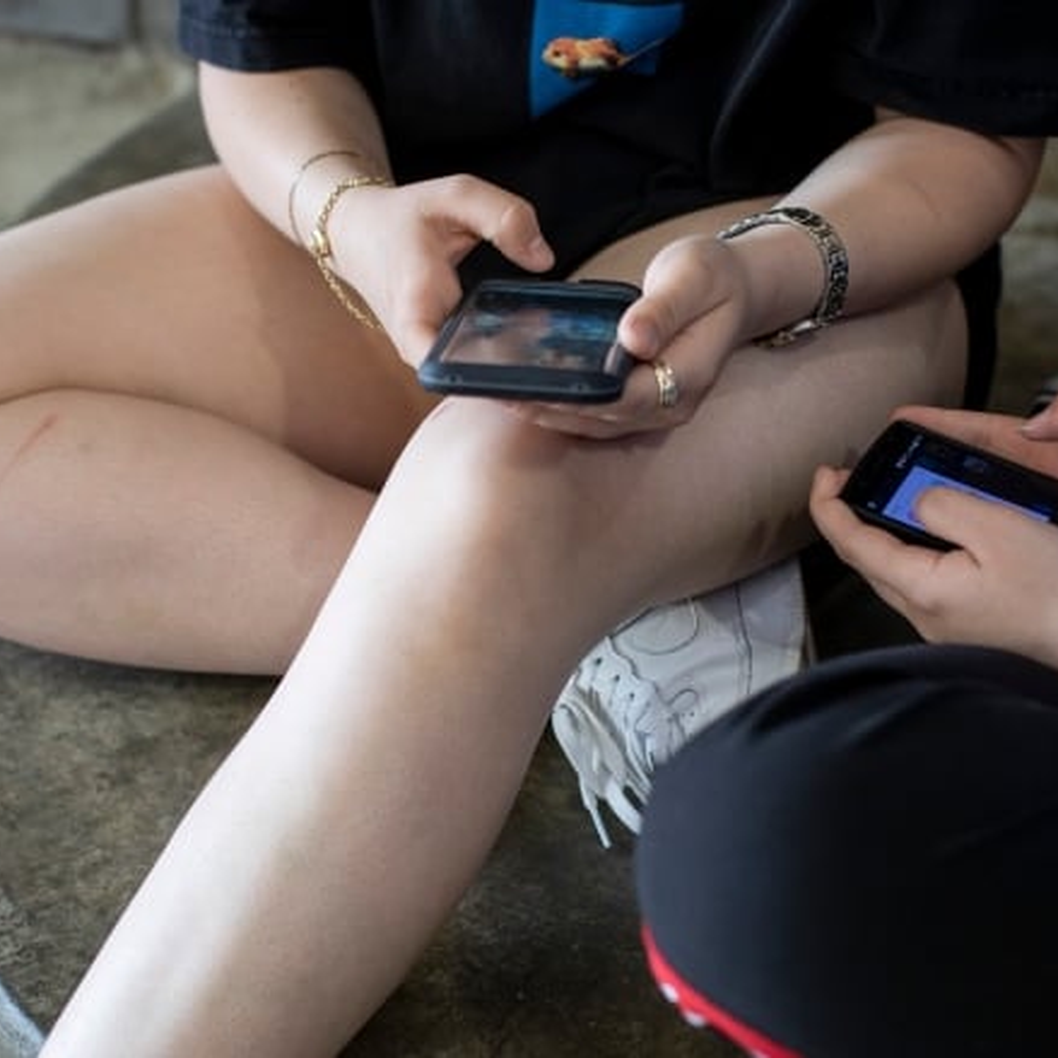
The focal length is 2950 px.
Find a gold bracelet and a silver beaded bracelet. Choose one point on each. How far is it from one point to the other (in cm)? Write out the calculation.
Gold bracelet: at (326, 249), depth ~ 137.3 cm
Silver beaded bracelet: at (827, 266), depth ~ 128.6 cm
Offset in the image plane ~ 22.5 cm
Depth offset = 137.3 - 128.6 = 8.7 cm
Distance = sqrt(offset in the image plane**2 + depth offset**2) = sqrt(22.5**2 + 8.7**2) = 24.1 cm
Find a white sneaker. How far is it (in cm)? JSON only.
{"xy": [673, 683], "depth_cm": 134.5}
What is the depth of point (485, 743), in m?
1.191
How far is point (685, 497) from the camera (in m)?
1.262
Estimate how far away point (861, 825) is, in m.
1.063
